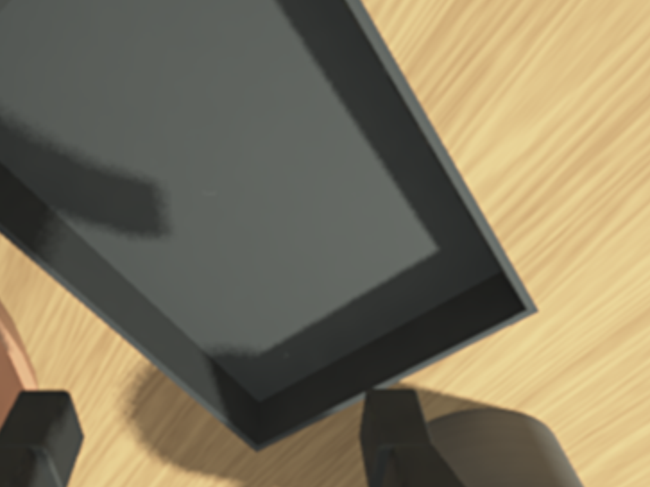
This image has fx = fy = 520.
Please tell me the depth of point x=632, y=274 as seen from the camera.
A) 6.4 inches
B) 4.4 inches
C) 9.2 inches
A
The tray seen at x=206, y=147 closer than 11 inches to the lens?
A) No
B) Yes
B
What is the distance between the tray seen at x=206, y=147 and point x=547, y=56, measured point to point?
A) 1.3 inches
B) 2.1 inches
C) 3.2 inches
C
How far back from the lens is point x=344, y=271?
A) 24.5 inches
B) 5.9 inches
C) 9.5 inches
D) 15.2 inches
B
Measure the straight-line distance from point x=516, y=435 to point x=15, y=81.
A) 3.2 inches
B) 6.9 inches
B
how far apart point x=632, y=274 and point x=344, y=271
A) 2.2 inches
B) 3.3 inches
B
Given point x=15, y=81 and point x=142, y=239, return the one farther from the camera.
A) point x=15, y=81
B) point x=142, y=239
B
